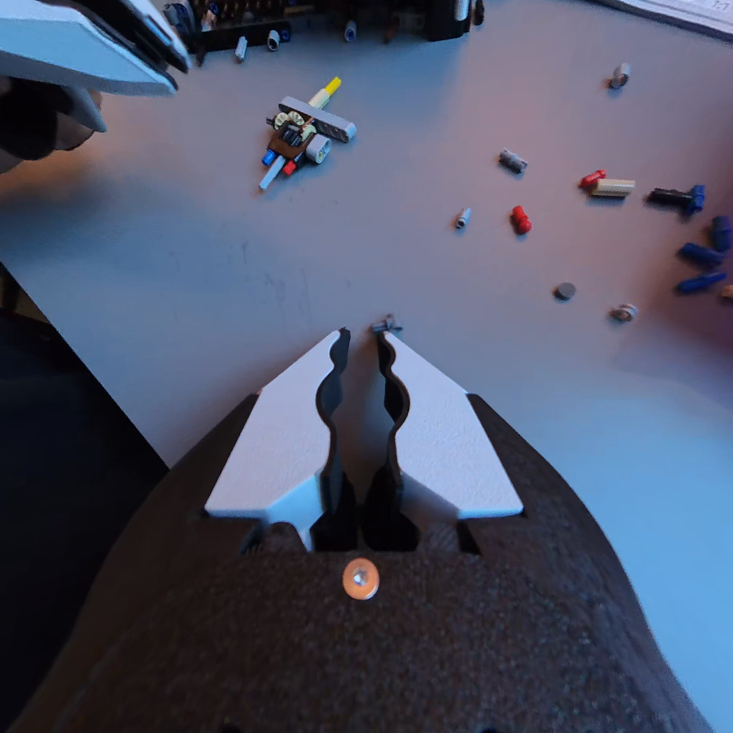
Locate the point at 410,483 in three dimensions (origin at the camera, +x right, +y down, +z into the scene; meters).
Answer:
(0.010, 0.026, 0.069)

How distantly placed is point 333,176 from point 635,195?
16.2 centimetres

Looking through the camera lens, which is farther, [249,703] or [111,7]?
[111,7]

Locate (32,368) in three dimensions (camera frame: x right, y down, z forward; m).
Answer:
(-0.187, 0.001, 0.172)

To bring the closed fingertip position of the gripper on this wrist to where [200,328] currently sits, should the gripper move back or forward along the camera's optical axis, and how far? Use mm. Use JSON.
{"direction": "forward", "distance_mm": 20}

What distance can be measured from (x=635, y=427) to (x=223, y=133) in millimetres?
290

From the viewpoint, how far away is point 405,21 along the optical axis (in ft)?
0.68

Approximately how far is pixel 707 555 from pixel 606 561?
4.30 inches

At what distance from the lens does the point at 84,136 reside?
18.6 centimetres

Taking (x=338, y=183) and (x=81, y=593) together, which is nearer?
(x=81, y=593)

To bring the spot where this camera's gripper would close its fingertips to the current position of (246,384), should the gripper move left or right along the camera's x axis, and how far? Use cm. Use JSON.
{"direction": "left", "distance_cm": 6.2}

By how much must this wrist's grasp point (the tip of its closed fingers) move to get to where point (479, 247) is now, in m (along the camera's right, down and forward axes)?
(0.060, -0.047, 0.009)

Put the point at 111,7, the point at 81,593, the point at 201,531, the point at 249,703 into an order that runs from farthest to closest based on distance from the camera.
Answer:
the point at 81,593, the point at 111,7, the point at 201,531, the point at 249,703

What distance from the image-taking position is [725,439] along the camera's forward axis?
0.406ft

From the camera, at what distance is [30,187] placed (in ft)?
0.72

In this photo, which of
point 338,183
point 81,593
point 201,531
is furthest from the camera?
point 338,183

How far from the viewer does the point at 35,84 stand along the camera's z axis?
0.416ft

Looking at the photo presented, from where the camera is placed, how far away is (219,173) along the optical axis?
19.9 cm

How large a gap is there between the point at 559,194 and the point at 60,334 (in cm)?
29.4

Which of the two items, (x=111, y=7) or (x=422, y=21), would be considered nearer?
(x=111, y=7)

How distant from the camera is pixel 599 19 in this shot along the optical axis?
18.8cm

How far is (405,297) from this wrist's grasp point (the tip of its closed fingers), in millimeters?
30

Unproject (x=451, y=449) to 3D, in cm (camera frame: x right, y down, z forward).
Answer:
(2.1, 2.1, 7.7)

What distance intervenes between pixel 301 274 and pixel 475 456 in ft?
0.45

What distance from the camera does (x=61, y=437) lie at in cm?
15.4

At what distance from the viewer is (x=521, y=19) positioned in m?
0.20

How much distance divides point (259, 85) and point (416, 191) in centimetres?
14.7
